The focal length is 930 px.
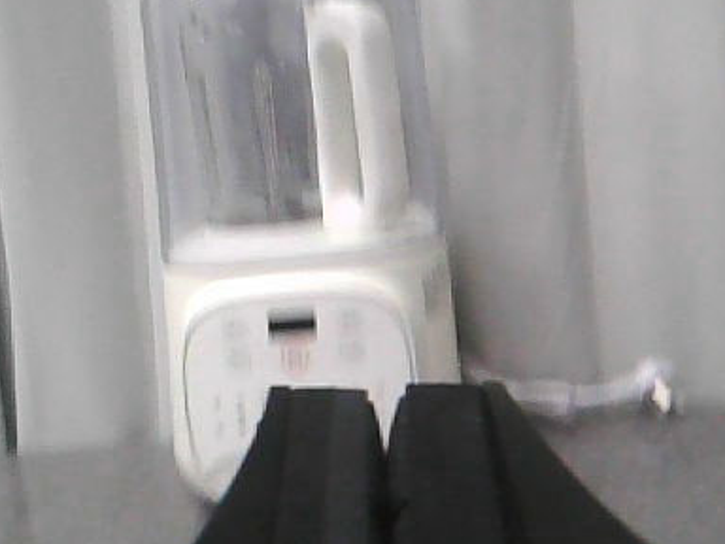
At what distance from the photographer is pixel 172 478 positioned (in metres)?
0.724

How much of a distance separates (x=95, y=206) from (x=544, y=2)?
0.409m

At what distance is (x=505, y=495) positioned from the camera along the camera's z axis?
0.092 m

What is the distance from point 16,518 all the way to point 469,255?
387mm

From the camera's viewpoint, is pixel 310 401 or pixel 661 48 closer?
pixel 310 401

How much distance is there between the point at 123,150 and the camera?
0.796 metres

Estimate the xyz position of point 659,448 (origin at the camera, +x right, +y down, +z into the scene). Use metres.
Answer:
(0.213, 0.126, 0.679)

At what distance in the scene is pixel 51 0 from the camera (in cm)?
76.2

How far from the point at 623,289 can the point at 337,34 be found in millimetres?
334

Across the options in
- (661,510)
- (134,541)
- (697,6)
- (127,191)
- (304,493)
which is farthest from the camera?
(127,191)

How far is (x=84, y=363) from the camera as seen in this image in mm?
809

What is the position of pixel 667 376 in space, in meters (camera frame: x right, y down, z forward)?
(0.241, 0.083, 0.746)

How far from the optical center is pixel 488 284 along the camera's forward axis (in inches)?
30.35

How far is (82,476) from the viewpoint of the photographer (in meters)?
0.747

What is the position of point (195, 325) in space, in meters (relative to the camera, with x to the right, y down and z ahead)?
(-0.104, 0.033, 0.592)

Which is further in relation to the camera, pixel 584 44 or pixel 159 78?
pixel 584 44

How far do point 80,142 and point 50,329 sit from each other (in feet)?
0.521

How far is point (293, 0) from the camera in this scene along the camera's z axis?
23.99 inches

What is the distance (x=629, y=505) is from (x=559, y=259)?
0.753 ft

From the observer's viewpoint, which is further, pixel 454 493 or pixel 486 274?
pixel 486 274

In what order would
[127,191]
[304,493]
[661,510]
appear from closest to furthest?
[304,493]
[661,510]
[127,191]

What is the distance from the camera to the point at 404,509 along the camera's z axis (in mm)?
90

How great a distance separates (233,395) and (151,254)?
9.14 inches
